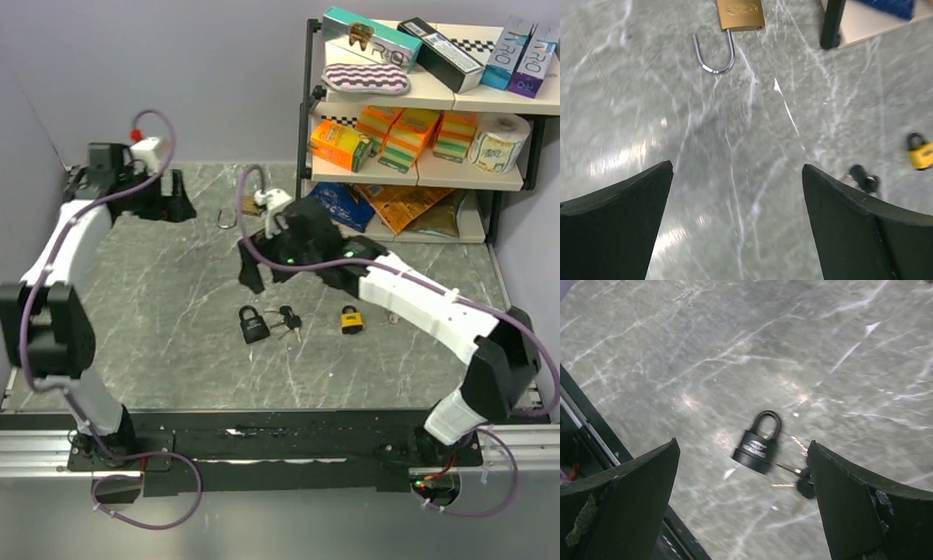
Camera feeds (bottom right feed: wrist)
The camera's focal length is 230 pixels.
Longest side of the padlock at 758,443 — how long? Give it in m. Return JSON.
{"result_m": 0.088}

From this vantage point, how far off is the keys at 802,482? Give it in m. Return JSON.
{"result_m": 0.319}

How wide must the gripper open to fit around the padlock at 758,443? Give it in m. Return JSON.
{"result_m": 0.053}

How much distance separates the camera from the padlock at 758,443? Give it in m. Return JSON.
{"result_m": 0.326}

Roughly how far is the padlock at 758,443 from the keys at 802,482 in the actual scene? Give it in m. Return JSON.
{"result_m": 0.082}

